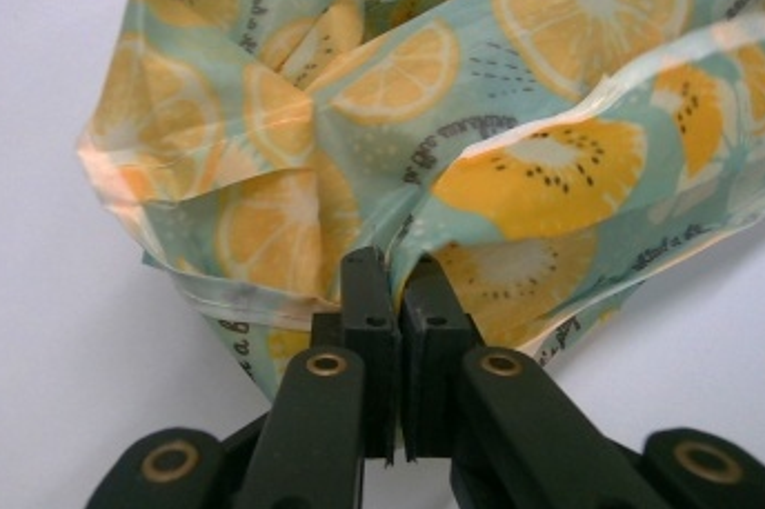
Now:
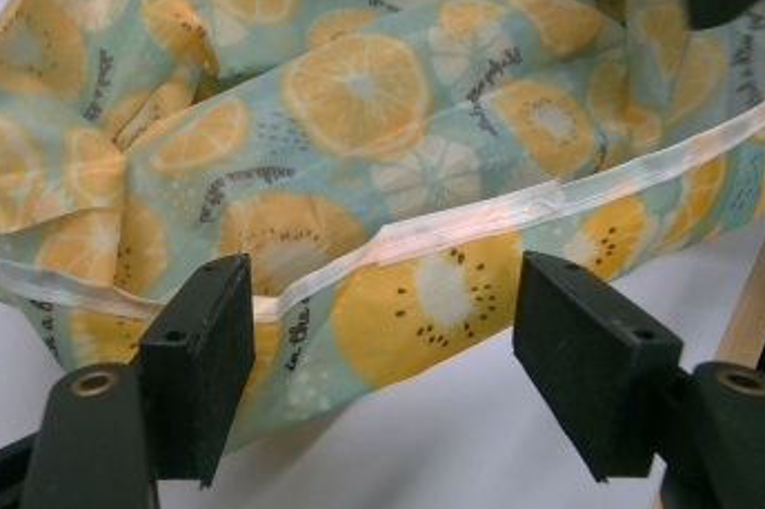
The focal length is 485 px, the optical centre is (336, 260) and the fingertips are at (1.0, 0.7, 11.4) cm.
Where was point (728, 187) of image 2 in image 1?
out of view
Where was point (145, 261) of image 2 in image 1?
[333, 226]
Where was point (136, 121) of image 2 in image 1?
[298, 56]
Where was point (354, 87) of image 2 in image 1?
[588, 4]
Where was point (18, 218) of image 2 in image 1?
[196, 183]
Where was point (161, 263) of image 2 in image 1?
[352, 229]
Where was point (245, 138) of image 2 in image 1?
[456, 78]
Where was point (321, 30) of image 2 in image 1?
out of view
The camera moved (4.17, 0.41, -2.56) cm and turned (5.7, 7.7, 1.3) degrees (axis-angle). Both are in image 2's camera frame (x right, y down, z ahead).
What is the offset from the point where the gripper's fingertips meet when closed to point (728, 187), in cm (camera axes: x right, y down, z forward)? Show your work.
Match in image 1: out of view, so can't triangulate
Estimated depth ≈ 14.6 cm
Right of the camera ≈ 12.0 cm
Down from the camera ≈ -2.2 cm
From the fingertips = (right, down, depth) − fingertips = (12.0, -2.2, 14.6) − (1.0, 0.7, 11.4) = (11.0, -2.9, 3.2) cm
If I closed now, would that point be between the fingertips? no
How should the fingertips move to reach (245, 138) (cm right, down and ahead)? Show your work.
Match in image 1: (456, 78)
Lens distortion: small
With the camera's turn undone = (456, 78) rotated by (-5.7, -7.7, -1.3) degrees = (383, 133)
Parallax in x = 383 − 245 = 138 px
Pixels from centre = 383 − 336 = 47 px
Depth = (focal length × move right − pixels from centre × move ahead) / parallax = (485 × 4.17 − 47 × (-2.56)) / 138 = (2022.45 − (-120.32)) / 138 = 2142.77 / 138 = 15.5 cm
Right of the camera = (x − centre x) × depth / focal length = (245 − 336) × 15.5 / 485 = -2.9 cm
Down from the camera = (y − centre y) × depth / focal length = (138 − 260) × 15.5 / 485 = -3.9 cm
From the fingertips = (right, down, depth) − fingertips = (-2.9, -3.9, 15.5) − (1.0, 0.7, 11.4) = (-3.9, -4.6, 4.1) cm
If I closed now, would that point be between the fingertips? no
